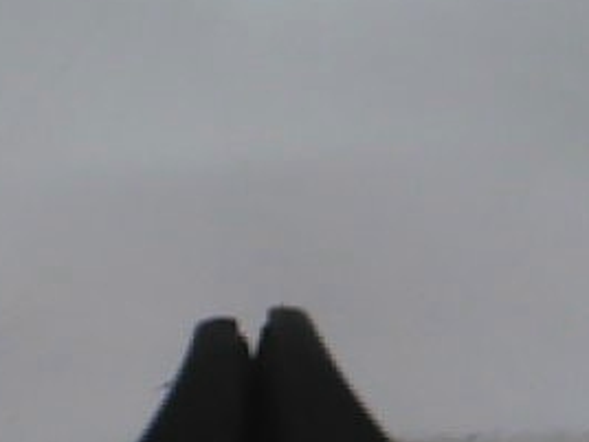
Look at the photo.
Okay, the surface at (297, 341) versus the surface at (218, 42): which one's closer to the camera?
Going with the surface at (297, 341).
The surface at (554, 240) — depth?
Roughly 20.1 cm from the viewpoint.
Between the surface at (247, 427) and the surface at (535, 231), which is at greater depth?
That's the surface at (535, 231).
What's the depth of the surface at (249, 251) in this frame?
Close to 20.8 cm.
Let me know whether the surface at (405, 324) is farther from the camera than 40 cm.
no
